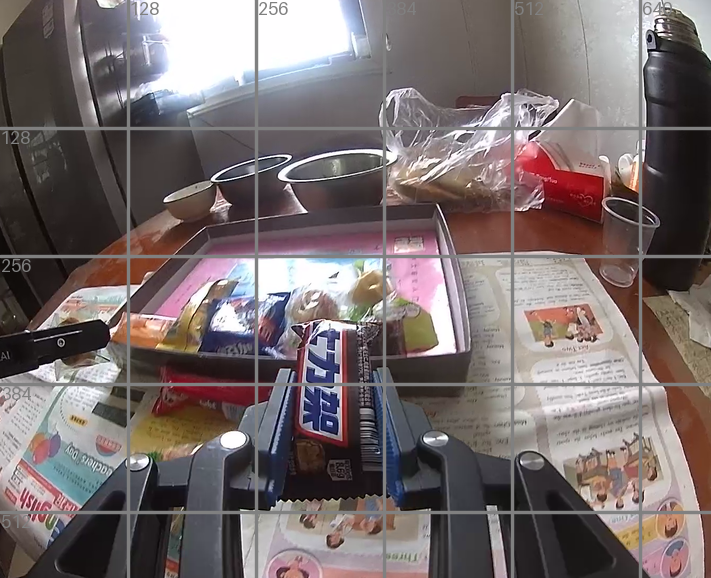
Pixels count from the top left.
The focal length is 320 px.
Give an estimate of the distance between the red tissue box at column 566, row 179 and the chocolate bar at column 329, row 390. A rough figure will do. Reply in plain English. Around 43 cm.
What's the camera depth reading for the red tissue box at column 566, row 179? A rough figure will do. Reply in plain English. The camera is 36 cm from the red tissue box at column 566, row 179.
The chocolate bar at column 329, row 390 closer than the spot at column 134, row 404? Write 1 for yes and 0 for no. 1
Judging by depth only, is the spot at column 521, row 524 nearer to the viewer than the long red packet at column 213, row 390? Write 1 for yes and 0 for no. 1
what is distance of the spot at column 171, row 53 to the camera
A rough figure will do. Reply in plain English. 82 cm.
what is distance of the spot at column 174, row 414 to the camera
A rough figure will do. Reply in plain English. 20 cm.
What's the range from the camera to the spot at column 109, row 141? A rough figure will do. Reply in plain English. 73 cm, roughly.
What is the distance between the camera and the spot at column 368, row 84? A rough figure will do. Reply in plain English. 114 cm from the camera.
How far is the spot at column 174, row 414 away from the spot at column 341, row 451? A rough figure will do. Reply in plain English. ~17 cm
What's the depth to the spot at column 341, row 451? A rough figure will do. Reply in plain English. Estimated at 9 cm.
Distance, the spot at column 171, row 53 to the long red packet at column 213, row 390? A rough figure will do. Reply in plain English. Roughly 129 cm.
